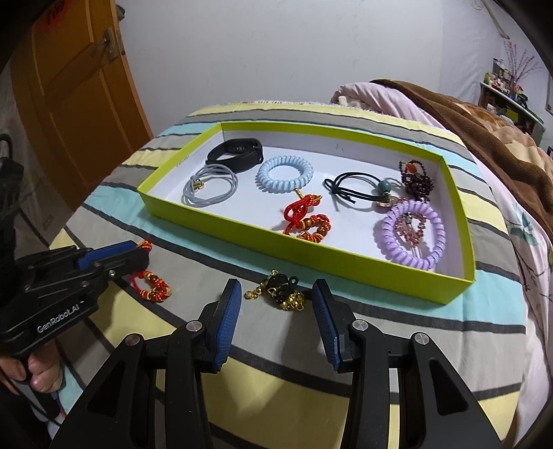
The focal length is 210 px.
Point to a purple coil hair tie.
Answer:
(410, 235)

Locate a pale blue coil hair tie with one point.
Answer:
[285,174]

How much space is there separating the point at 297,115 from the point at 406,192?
0.768 feet

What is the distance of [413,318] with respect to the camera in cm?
10.6

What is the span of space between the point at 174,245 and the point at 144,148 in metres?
0.279

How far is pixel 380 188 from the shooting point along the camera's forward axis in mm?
170

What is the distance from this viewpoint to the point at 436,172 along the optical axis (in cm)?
17.4

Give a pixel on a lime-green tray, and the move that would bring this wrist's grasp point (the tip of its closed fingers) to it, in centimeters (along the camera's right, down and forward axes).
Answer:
(363, 273), offset (5.1, -1.2, -1.3)

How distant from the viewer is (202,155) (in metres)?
0.244

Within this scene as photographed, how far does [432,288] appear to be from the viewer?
99 millimetres

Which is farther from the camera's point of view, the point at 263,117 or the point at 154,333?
the point at 263,117

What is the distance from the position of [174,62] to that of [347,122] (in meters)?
1.151

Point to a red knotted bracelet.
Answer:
(306,221)

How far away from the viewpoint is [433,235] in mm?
141

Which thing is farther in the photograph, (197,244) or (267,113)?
(267,113)

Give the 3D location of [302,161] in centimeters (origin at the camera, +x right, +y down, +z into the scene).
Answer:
(2.8, -7.1, 20.5)

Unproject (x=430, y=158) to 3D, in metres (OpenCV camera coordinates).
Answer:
(0.164, -0.078, 0.170)

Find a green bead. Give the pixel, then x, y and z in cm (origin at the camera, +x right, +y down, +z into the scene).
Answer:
[384,186], at (9.7, -4.0, 16.7)

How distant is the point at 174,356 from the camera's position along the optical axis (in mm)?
58

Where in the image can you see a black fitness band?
(235, 155)

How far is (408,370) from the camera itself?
56 millimetres

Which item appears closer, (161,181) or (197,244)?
(197,244)

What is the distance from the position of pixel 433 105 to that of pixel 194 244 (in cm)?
65.0
